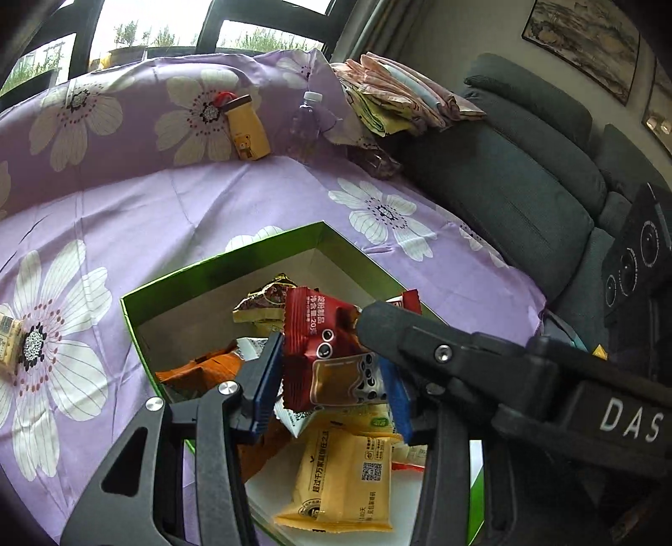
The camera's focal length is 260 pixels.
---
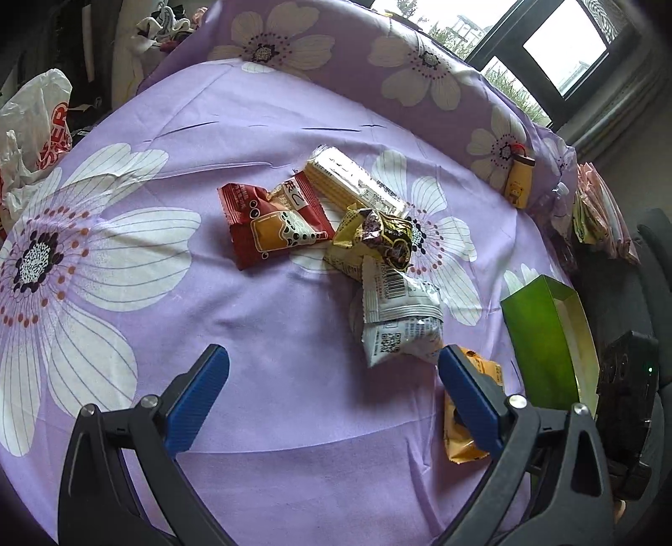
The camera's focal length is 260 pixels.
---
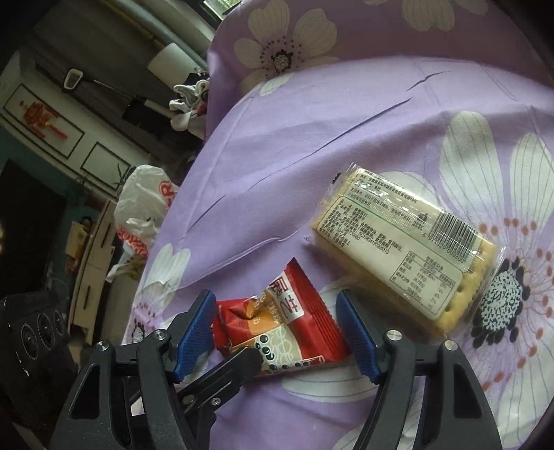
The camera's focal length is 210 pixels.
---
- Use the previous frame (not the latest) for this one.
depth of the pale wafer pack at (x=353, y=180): 23.0 cm
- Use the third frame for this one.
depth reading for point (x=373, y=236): 10.2 cm
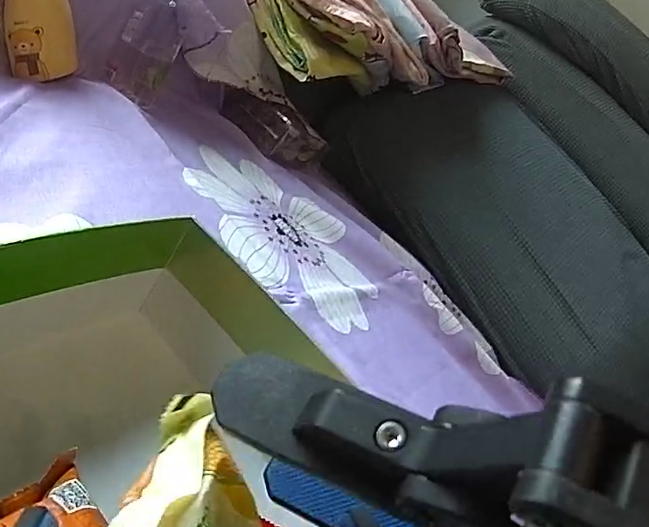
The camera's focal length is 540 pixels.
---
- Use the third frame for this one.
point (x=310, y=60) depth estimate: 26.3 cm
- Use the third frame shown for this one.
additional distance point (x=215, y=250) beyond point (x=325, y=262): 4.6 cm
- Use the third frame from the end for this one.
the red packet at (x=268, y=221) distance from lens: 16.3 cm
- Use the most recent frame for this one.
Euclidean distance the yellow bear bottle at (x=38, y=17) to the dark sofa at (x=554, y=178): 75.3 cm
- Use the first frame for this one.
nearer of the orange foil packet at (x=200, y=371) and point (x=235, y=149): the orange foil packet at (x=200, y=371)
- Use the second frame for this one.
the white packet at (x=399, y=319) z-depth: 15.3 cm
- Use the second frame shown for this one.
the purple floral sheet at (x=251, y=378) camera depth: 13.0 cm
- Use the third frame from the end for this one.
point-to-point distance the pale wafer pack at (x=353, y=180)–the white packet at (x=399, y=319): 14.1 cm
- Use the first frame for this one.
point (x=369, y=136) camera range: 62.9 cm
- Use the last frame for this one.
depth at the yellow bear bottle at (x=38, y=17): 42.3 cm
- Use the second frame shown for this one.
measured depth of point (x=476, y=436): 6.7 cm
